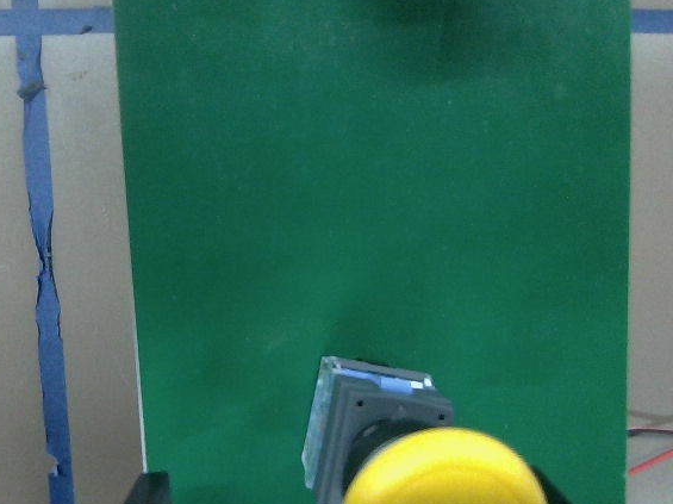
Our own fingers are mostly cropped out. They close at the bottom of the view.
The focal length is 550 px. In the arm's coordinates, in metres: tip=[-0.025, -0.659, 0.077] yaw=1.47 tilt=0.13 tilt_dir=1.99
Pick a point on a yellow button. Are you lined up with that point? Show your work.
Yellow button: at (447, 499)
Spot straight below the gripper: (335, 483)
Gap right in the image ≈ 0.011 m
Gap up in the image ≈ 0.019 m, ignoring height (the point only appears below the landing spot because of the viewpoint)
Image right, in the arm's axes = (cos(yaw), sin(yaw)) = (cos(1.47), sin(1.47)) = (0.101, 0.995)
Image up, in the arm's axes = (-sin(yaw), cos(yaw)) = (-0.995, 0.101)
Move = gap right · image right + gap up · image up = 0.011 · (0.101, 0.995) + 0.019 · (-0.995, 0.101) = (-0.018, 0.013) m
Goal = tip + move = (-0.025, -0.659) + (-0.018, 0.013) = (-0.043, -0.646) m
Length of the move = √((-0.018)² + 0.013²) = 0.022 m
Lined up (within 0.02 m)? 0.022 ≥ 0.02, so no
